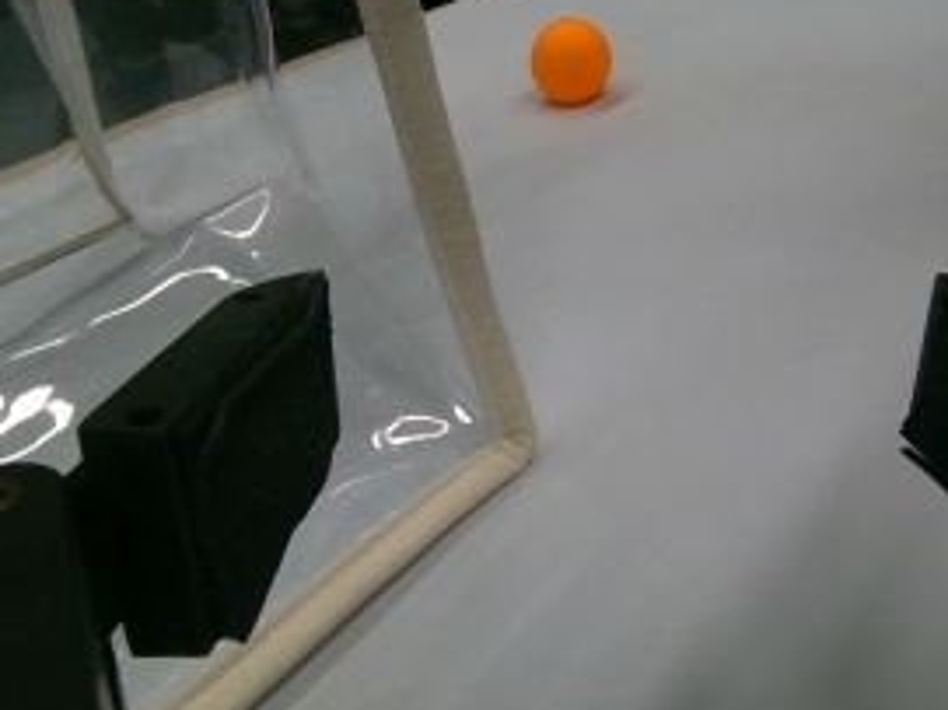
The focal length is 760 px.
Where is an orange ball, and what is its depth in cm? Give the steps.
Pixel: (571, 61)
Edges: (570, 19), (570, 103)
Size in pixels = 103 - 19 = 84 px
Physical size ~ 3.9 cm
Distance from the camera = focal length * physical size / size in pixels = 760 * 3.9 / 84 = 35.3 cm
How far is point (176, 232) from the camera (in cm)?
29.9
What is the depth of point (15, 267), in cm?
28.6
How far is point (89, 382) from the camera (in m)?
0.222
